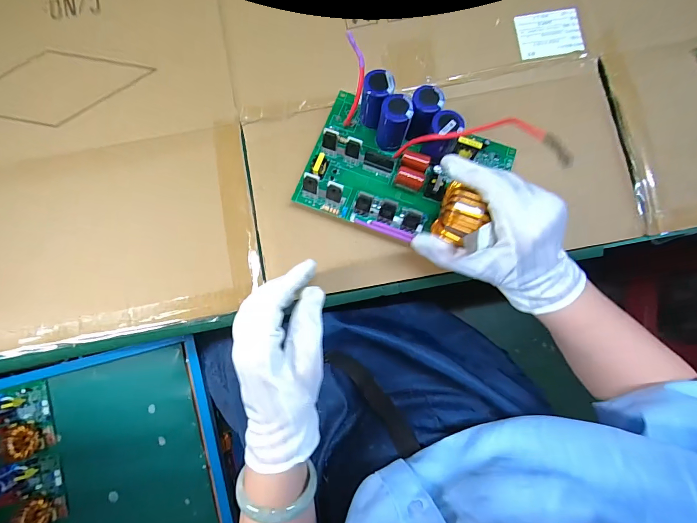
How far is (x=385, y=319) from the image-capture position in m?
0.435

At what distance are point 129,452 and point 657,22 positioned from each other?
1063mm

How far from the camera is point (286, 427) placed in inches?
10.47

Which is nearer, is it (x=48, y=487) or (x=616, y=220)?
(x=616, y=220)

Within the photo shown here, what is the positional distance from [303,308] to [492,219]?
168 millimetres

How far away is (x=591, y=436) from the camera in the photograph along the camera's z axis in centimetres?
26.3

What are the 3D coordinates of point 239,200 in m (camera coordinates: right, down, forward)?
(-0.115, -0.064, 0.362)

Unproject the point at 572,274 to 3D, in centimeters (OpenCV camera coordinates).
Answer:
(20.1, 1.2, 30.8)

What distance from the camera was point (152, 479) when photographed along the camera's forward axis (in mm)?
697

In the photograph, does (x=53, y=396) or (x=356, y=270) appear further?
(x=53, y=396)

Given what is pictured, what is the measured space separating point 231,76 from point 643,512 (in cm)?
50.4

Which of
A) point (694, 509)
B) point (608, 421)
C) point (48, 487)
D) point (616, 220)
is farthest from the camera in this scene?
point (48, 487)

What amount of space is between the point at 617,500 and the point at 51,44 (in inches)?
26.05

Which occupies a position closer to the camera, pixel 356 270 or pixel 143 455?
pixel 356 270

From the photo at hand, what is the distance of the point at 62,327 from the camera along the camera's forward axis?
35.0cm

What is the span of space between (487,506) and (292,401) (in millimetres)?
159

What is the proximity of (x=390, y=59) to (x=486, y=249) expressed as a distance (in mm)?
240

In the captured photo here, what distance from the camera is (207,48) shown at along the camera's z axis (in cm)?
38.3

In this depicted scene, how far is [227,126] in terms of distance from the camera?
0.370m

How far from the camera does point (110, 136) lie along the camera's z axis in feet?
1.234

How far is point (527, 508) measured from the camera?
239 mm

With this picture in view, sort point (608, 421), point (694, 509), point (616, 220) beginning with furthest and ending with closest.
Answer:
1. point (616, 220)
2. point (608, 421)
3. point (694, 509)

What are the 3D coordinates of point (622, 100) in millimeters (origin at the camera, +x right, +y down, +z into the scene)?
(290, -170, 363)
